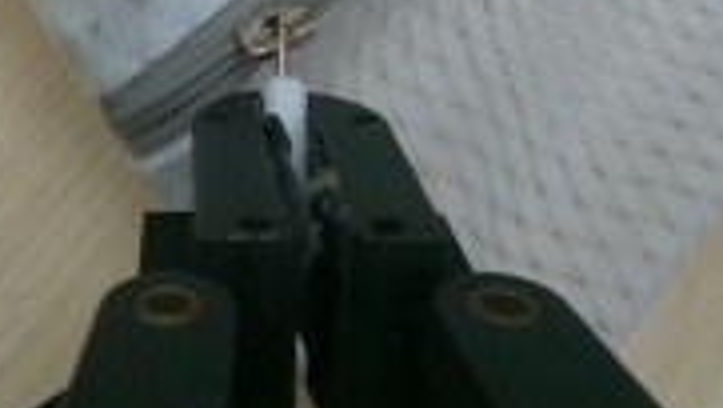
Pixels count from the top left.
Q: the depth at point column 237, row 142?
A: approx. 9.5 cm
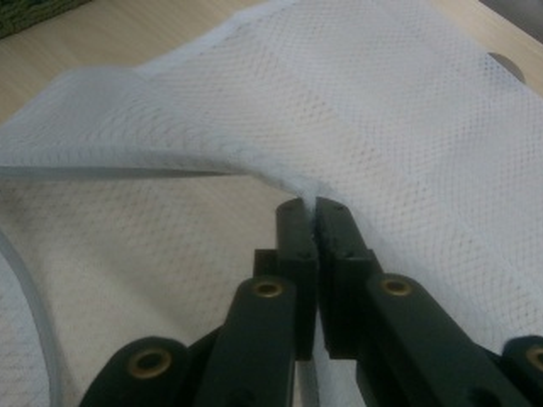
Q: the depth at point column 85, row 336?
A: approx. 18.8 cm
